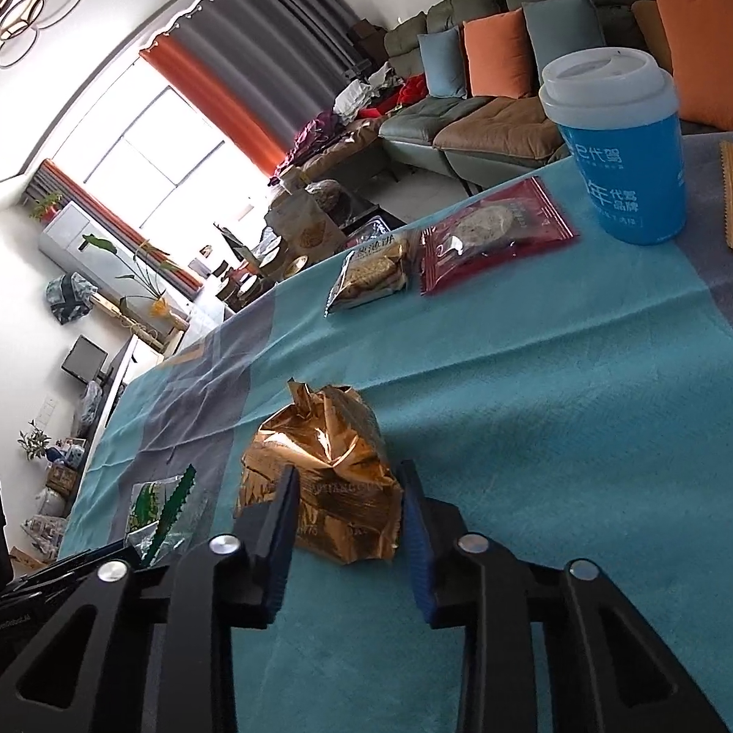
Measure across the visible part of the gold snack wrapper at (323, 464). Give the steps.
True size ~ 6.1 cm
Edge pixels: (314, 550), (333, 386)
Size in pixels = sqrt((333 - 314)**2 + (550 - 386)**2) = 165 px
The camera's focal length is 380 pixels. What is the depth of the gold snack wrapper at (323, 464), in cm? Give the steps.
Distance = focal length * true size / size in pixels = 380 * 6.1 / 165 = 14.0 cm
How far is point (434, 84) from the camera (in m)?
1.464
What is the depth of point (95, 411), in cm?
216.0
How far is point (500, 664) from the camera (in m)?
0.044
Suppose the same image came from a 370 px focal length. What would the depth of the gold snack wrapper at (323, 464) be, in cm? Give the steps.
Distance = focal length * true size / size in pixels = 370 * 6.1 / 165 = 13.7 cm
